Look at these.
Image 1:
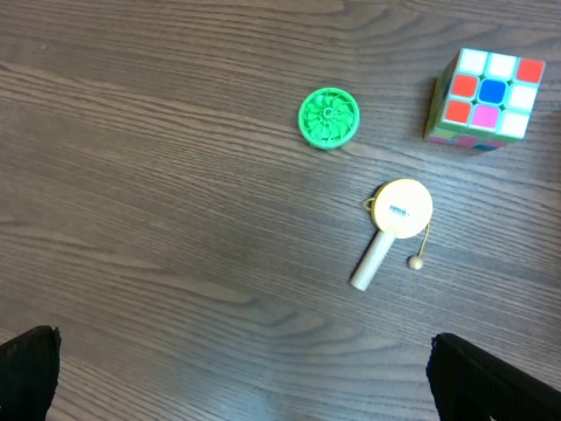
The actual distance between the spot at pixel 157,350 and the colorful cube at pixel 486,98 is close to 35.4 cm.
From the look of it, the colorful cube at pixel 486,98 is 28.2 cm from the camera.
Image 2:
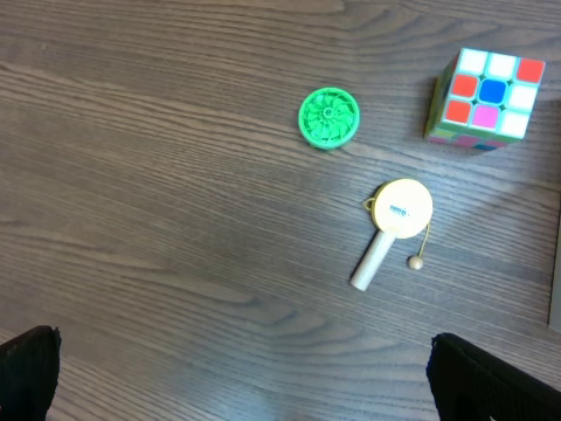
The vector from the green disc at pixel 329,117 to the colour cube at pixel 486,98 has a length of 11.5 cm.
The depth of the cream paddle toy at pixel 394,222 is 32.5 cm.
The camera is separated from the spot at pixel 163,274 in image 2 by 36.5 cm.
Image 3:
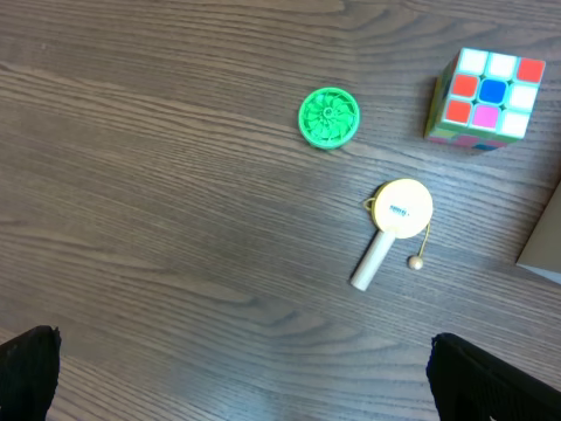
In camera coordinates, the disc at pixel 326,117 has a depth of 32.8 cm.
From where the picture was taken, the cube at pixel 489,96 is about 28.1 cm away.
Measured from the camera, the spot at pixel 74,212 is 37.8 cm away.
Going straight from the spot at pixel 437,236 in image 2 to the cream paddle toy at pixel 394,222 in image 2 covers 4.4 cm.
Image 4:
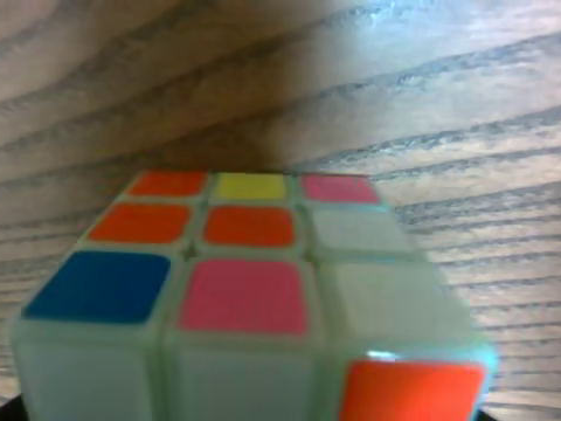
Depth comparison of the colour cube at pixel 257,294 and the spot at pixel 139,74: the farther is the spot at pixel 139,74.
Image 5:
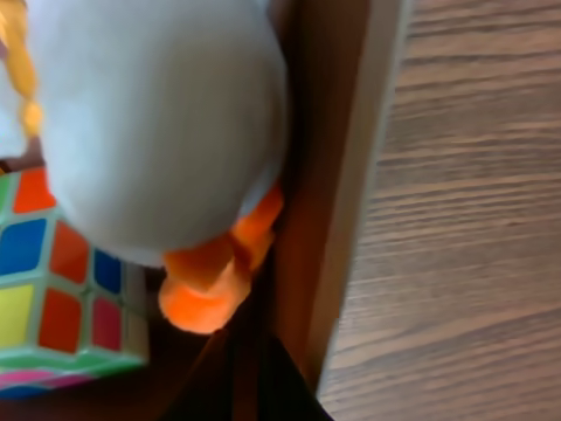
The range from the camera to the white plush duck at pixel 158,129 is 8.0 cm.
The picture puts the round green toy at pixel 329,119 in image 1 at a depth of 32.7 cm.
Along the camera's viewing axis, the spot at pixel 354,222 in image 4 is 7.3 cm out.
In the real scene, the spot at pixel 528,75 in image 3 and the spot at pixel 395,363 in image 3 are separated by 24.6 cm, point to point.
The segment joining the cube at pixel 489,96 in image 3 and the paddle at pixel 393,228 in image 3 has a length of 11.9 cm.
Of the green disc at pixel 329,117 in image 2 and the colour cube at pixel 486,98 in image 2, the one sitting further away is the green disc.
